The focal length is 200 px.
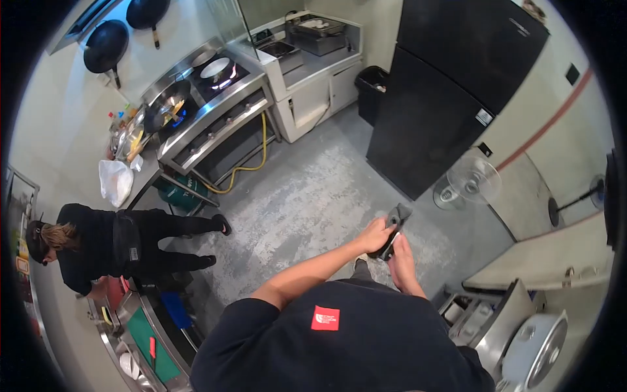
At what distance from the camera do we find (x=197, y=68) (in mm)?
999

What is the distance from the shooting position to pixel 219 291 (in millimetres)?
1354

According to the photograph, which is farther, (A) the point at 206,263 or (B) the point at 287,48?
(A) the point at 206,263

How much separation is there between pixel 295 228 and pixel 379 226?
1.10 meters

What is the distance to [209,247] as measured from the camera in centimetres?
150.6

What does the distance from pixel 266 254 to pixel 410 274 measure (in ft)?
4.06

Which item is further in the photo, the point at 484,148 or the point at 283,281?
the point at 484,148

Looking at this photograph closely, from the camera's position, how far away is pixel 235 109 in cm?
102.8

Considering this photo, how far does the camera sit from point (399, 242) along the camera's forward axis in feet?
1.32

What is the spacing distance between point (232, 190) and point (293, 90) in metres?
0.98

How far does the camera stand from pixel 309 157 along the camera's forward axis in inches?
65.77

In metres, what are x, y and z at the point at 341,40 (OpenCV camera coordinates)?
(0.231, -1.300, 1.236)

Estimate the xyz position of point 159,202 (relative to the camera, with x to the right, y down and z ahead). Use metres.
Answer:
(-1.480, 0.024, 1.520)

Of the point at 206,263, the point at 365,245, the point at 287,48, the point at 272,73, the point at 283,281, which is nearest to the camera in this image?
the point at 283,281

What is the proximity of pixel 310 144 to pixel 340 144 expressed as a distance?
0.26 m

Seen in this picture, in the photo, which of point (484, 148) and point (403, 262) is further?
point (484, 148)

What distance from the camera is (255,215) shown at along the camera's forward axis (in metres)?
1.54

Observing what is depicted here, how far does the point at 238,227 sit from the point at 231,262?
0.29 meters

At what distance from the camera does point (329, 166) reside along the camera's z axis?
1.61m

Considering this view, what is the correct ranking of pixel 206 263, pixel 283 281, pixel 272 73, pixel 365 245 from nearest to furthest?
pixel 283 281
pixel 365 245
pixel 272 73
pixel 206 263

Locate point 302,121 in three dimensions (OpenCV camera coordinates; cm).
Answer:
(-8.8, -64.6, 155.9)

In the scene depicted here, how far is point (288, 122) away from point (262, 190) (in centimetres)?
59.2

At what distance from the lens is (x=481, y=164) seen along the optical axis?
100.0 centimetres
